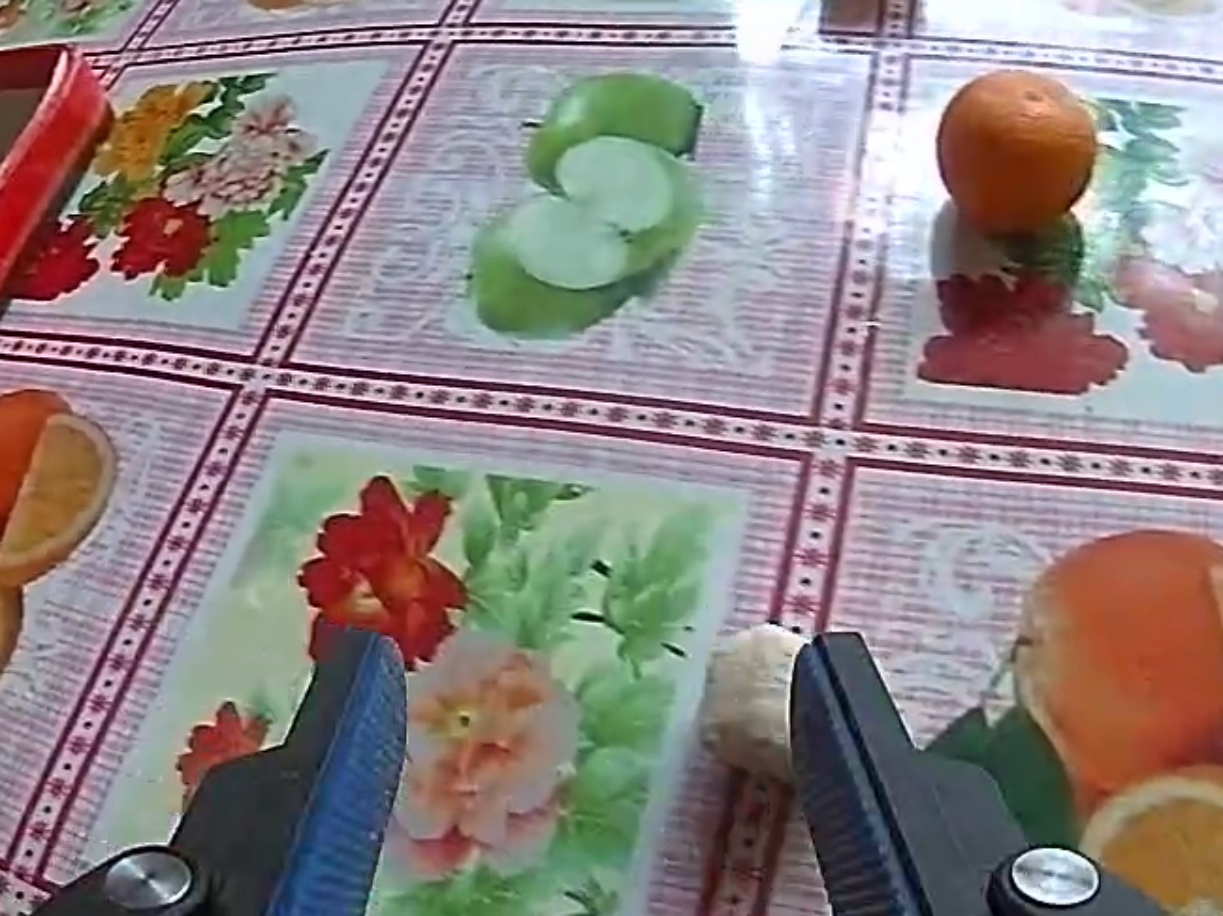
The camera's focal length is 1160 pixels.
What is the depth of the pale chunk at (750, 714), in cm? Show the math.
Physical size ≈ 2.2 cm
Edges: (744, 771), (760, 625)
Apparent size = sqrt((760 - 744)^2 + (771 - 625)^2) = 147 px
Depth = focal length * physical size / apparent size = 1160 * 2.2 / 147 = 17.4 cm
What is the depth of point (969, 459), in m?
0.202
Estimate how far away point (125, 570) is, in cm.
22.3
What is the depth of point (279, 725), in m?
0.195
